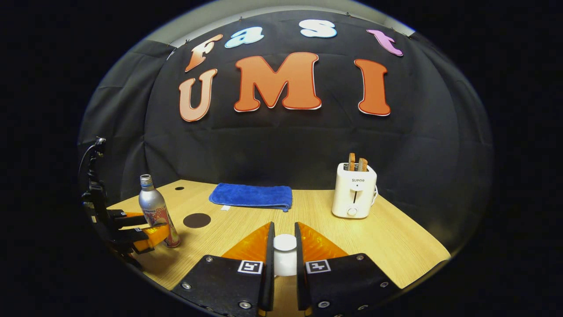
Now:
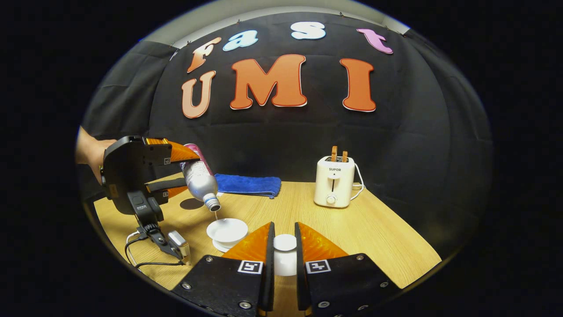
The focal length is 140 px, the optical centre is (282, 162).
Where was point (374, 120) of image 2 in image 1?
[388, 124]
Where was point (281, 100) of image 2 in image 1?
[292, 102]
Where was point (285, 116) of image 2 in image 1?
[297, 120]
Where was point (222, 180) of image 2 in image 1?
[227, 190]
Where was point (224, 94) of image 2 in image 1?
[227, 95]
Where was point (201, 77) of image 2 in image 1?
[201, 76]
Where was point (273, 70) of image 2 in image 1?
[283, 68]
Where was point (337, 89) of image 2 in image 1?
[352, 91]
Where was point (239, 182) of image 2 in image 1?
[246, 193]
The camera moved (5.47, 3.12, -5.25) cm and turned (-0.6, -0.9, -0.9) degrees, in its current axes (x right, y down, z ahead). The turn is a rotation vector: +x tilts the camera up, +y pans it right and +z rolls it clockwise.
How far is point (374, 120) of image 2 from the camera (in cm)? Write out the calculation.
Match in image 1: (388, 124)
Lens distortion: too large to triangulate
Depth by eye ~ 47.5 cm
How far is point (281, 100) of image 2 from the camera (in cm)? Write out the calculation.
Match in image 1: (292, 102)
Lens distortion: too large to triangulate
Depth by eye ~ 54.3 cm
